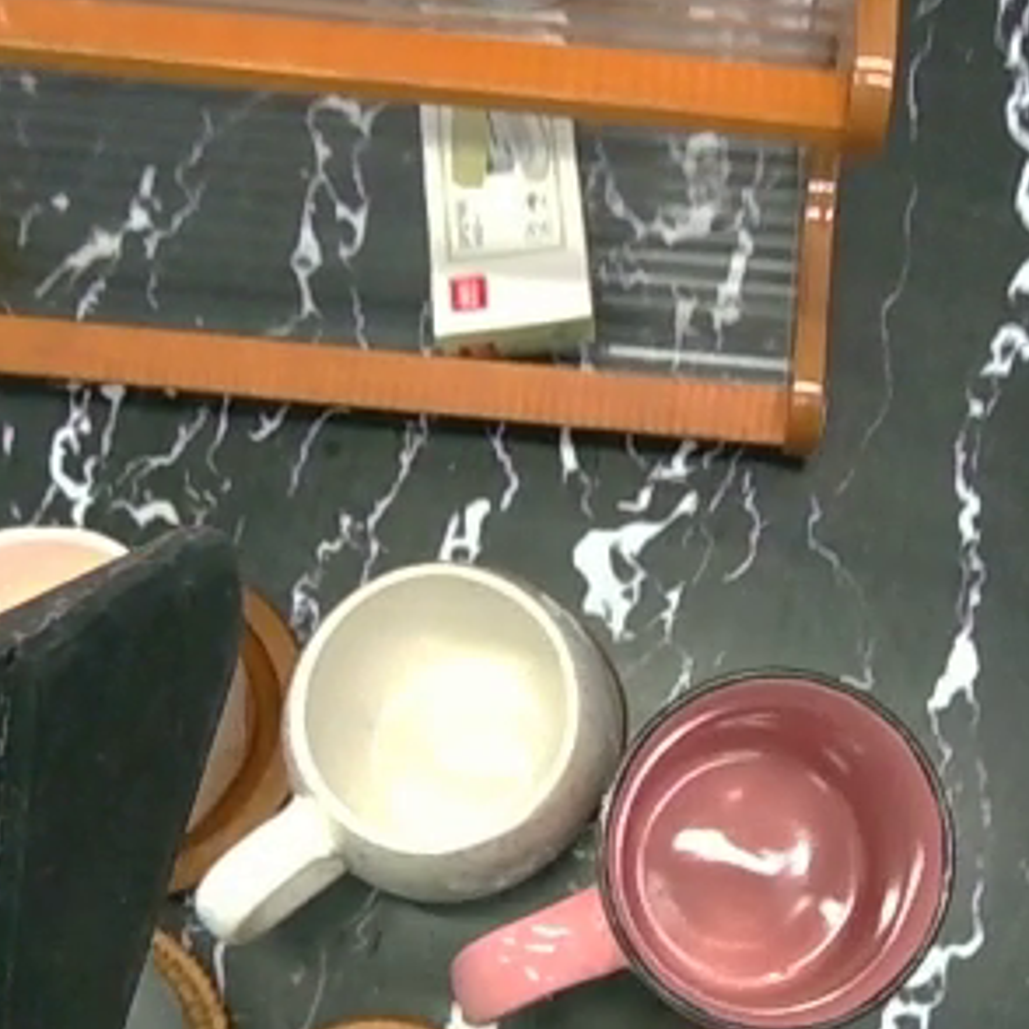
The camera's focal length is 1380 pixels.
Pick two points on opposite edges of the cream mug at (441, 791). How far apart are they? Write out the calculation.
Physical size ≈ 8.5 cm
Edge pixels: (283, 721), (565, 846)
Size in the image = √((565 − 283)² + (846 − 721)²) = 308 px
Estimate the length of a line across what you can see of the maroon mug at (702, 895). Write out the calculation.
Physical size ≈ 7.9 cm
Edge pixels: (696, 1021), (714, 685)
Size in the image = √((714 − 696)² + (1021 − 685)²) = 336 px
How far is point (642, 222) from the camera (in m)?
0.531
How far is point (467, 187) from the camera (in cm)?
48.3
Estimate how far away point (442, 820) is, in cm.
43.7
